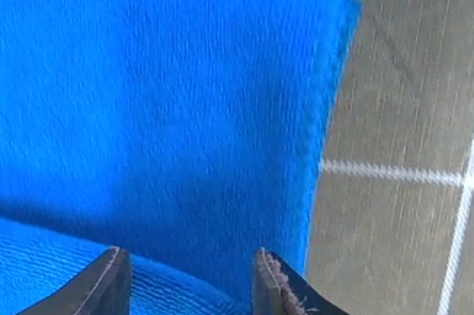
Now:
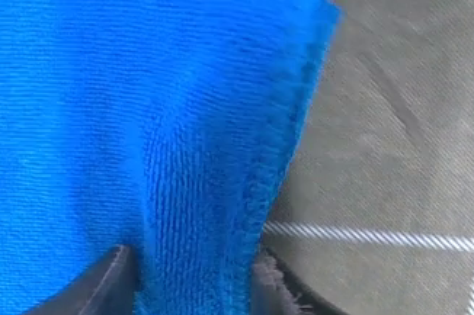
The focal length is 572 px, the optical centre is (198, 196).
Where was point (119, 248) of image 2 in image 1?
moved
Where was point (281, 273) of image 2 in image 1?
on the gripper
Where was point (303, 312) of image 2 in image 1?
on the gripper
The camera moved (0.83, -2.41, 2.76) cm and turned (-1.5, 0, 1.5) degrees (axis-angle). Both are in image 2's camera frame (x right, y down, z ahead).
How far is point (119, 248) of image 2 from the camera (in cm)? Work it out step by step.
Match in image 1: it moved, so can't triangulate
Depth ≈ 14.1 cm
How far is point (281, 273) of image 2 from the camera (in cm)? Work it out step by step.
Match in image 1: it moves with the camera, so can't triangulate
Depth ≈ 12.5 cm
